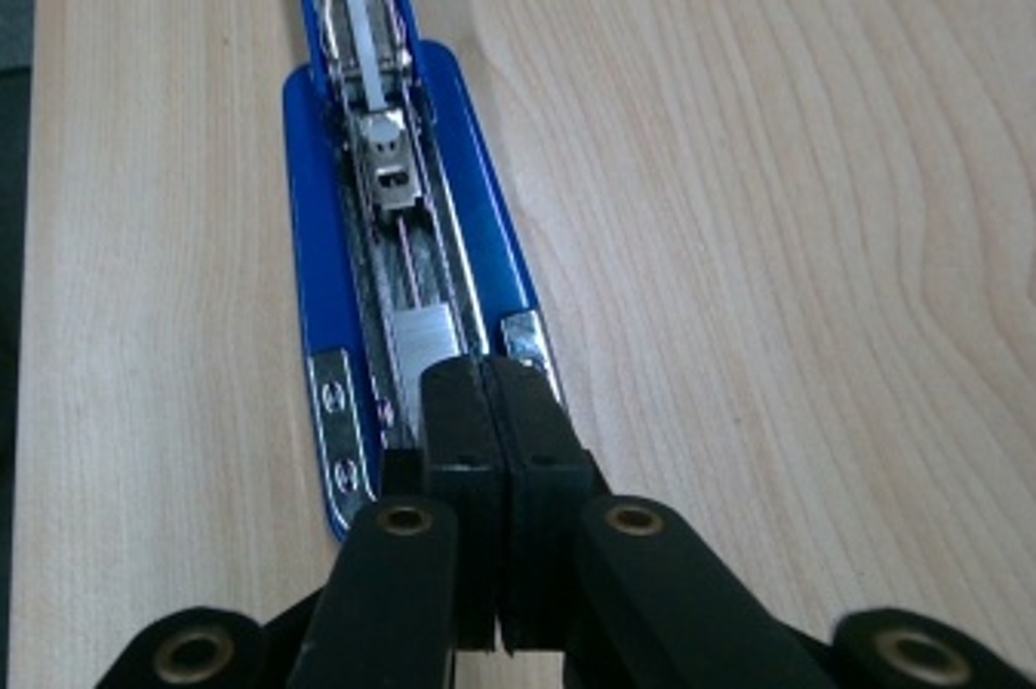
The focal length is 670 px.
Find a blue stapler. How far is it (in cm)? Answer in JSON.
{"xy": [413, 278], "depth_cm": 13.9}
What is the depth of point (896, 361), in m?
0.158
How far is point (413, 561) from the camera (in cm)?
6.4
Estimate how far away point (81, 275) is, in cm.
17.7
